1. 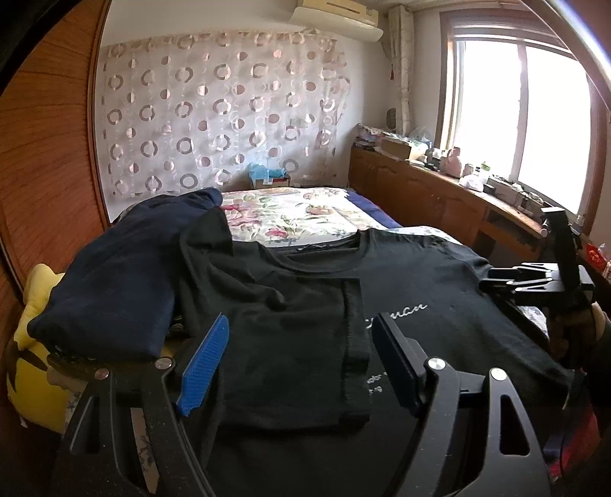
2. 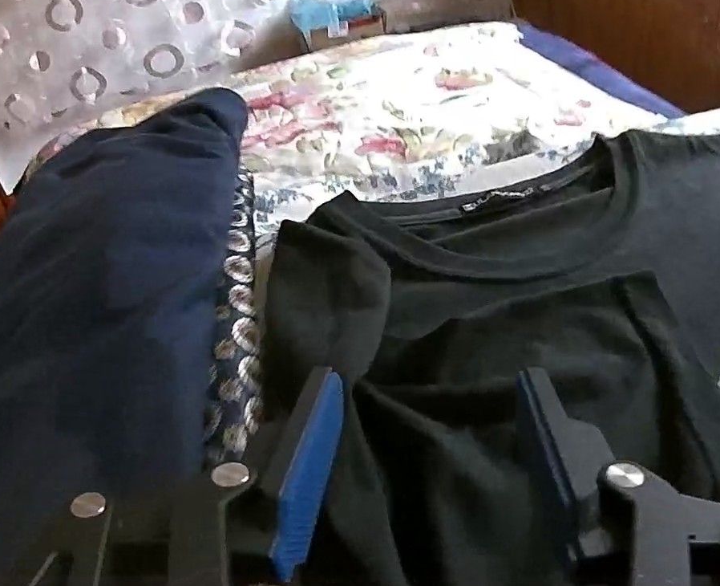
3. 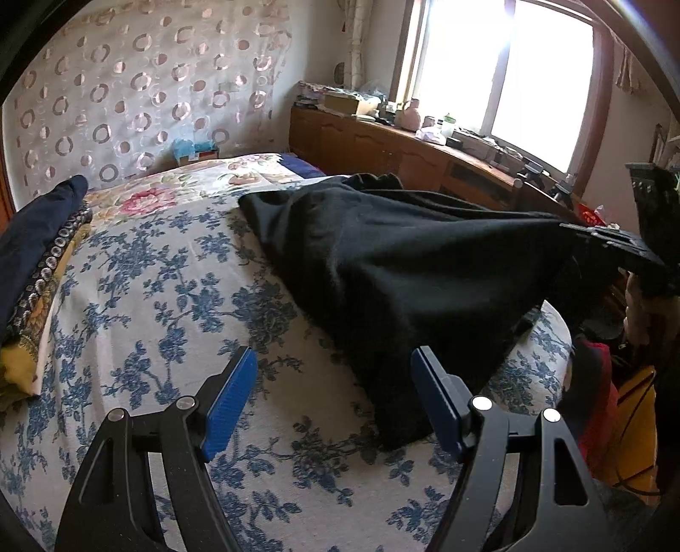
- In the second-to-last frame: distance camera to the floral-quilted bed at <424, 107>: 0.95 m
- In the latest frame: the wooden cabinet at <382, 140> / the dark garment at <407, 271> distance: 1.48 m
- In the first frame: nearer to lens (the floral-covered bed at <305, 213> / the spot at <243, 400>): The spot at <243, 400>
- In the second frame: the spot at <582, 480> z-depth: 0.07 m
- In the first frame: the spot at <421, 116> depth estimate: 1.65 m
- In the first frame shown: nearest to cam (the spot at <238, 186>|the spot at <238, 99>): The spot at <238, 99>
